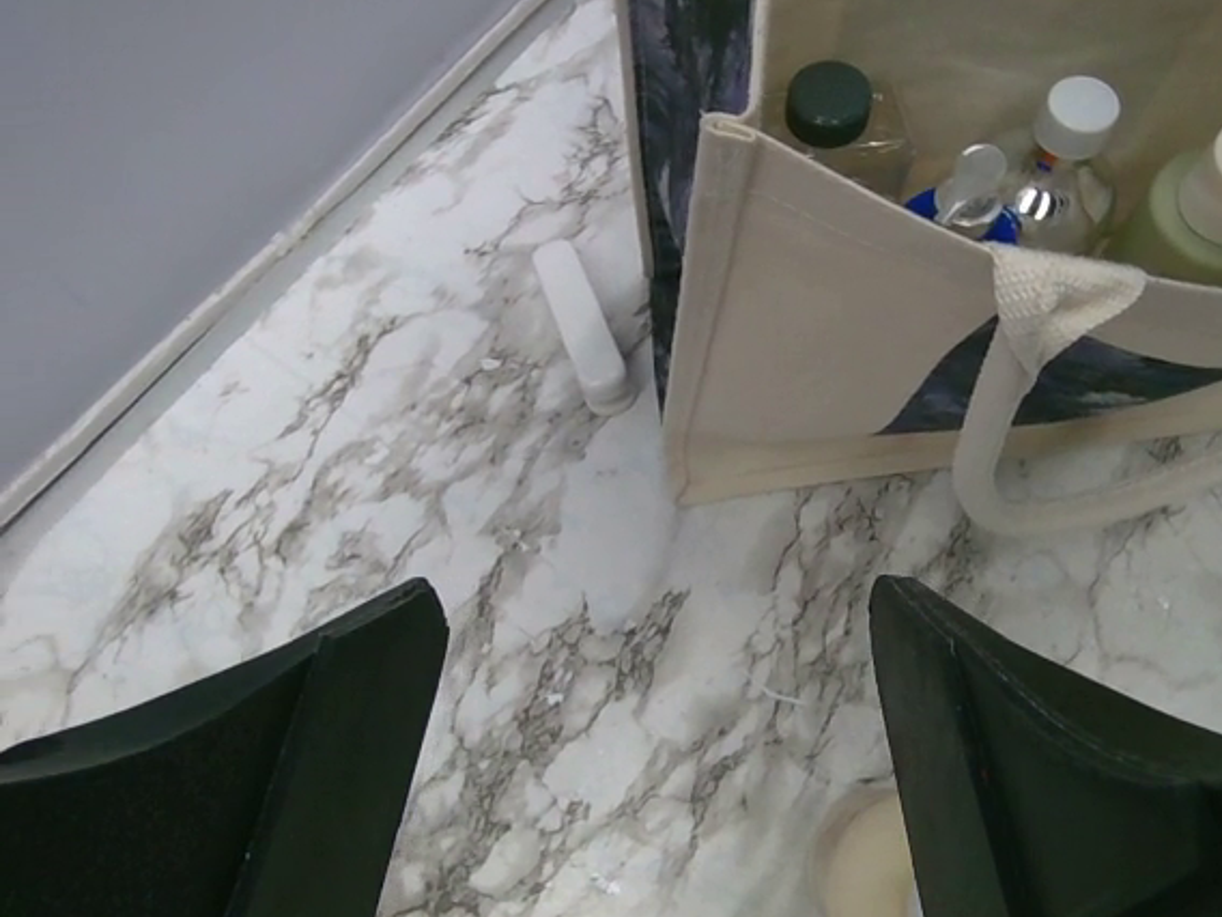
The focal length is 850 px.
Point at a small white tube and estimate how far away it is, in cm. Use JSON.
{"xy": [575, 308], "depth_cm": 48.3}
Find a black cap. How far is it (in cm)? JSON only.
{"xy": [829, 93], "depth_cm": 34.7}
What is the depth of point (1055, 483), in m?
0.477
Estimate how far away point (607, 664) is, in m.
0.455
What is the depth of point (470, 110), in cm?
58.0
